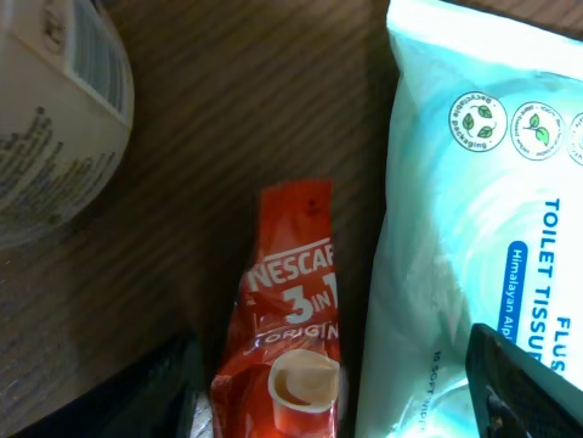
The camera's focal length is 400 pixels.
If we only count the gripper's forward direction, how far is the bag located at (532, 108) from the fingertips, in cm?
Still 2.5cm.
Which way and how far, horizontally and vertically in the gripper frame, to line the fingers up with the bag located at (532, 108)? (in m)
Move the gripper 0.050m to the right and 0.056m up.
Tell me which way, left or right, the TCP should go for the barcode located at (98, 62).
left
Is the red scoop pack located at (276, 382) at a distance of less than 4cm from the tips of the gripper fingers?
Yep.
